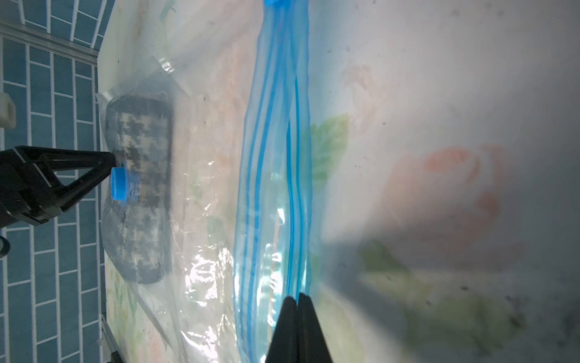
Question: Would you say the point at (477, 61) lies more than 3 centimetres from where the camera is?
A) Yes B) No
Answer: A

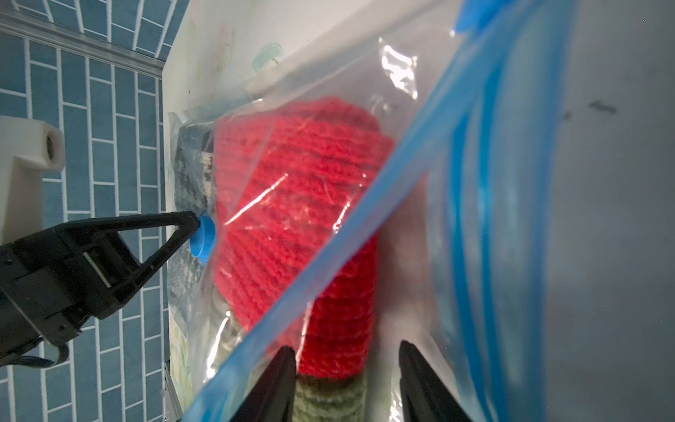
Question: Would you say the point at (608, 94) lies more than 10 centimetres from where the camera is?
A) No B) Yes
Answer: A

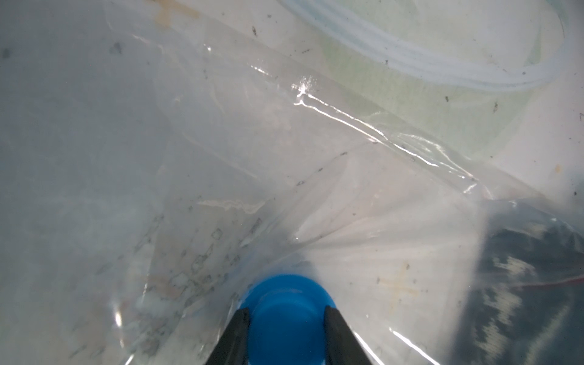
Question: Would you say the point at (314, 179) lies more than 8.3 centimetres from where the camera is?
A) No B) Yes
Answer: B

